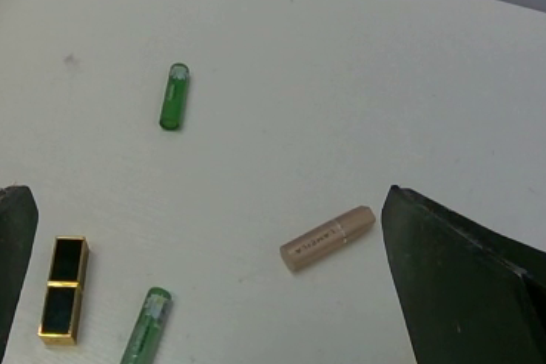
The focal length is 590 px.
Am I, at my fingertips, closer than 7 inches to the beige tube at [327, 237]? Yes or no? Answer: no
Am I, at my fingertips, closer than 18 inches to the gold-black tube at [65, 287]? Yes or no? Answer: yes
